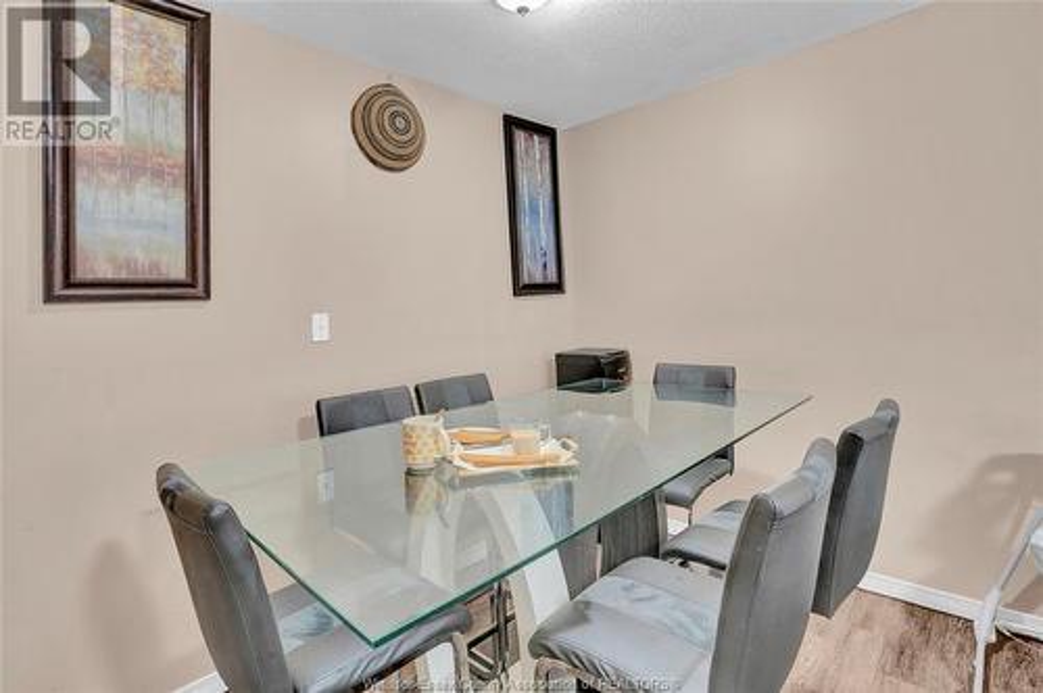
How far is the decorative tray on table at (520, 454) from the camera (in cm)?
148.6
